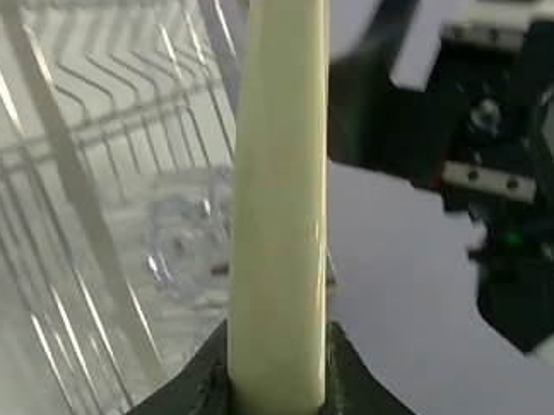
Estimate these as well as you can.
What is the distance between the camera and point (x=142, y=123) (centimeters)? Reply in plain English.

I'd estimate 61.0 cm.

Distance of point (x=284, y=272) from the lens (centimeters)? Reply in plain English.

The camera is 10.6 cm from point (x=284, y=272).

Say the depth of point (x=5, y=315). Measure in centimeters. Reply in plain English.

I'd estimate 42.0 cm.

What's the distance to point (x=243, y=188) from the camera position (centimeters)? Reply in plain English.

Its depth is about 11.0 cm.

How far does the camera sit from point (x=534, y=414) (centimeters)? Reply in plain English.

That's 82.0 cm.

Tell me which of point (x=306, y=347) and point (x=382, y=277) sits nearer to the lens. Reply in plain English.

Point (x=306, y=347).

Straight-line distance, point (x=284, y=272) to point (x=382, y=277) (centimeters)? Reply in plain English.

Somewhere around 74.9 cm.

